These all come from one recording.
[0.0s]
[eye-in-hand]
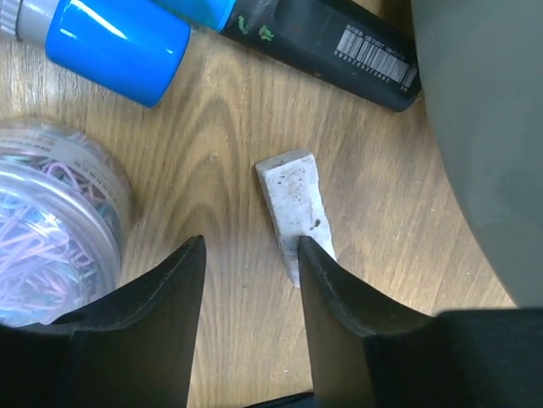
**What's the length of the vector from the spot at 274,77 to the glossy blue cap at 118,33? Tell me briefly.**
That's roughly 5.6 cm.

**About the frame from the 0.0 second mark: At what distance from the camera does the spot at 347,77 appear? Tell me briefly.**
The depth is 12.8 cm.

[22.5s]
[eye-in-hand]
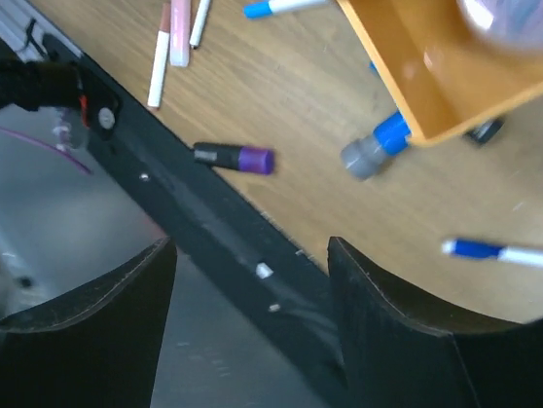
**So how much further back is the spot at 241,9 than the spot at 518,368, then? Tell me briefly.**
32.7 cm behind.

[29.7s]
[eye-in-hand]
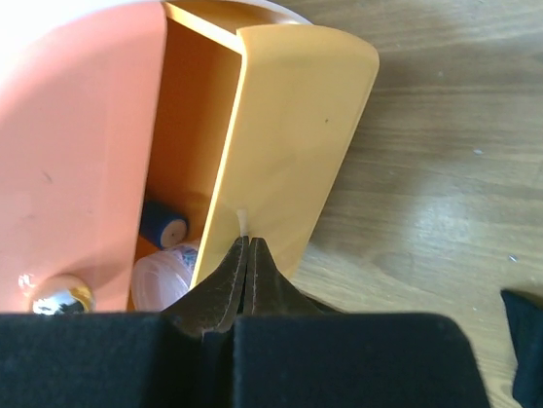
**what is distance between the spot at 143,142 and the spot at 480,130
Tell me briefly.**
About 19.2 cm, straight-line.

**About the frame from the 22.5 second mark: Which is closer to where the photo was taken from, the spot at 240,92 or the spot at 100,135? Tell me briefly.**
That's the spot at 240,92.

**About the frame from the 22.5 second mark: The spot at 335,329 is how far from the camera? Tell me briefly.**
That's 39.1 cm.

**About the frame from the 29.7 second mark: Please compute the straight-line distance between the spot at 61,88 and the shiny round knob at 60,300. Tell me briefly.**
About 8.6 cm, straight-line.

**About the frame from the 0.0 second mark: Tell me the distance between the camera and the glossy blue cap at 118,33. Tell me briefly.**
About 9.5 cm.

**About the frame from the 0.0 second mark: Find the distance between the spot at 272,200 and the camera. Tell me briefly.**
Maybe 14.1 cm.

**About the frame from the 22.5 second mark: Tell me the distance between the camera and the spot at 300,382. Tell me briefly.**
Looks like 43.3 cm.

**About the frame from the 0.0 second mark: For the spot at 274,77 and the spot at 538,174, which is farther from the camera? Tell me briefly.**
I think the spot at 274,77.

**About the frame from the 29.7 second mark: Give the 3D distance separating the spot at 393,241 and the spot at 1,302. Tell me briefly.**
Around 23.7 cm, point to point.

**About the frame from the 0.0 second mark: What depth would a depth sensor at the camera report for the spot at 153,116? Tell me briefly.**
About 13.0 cm.

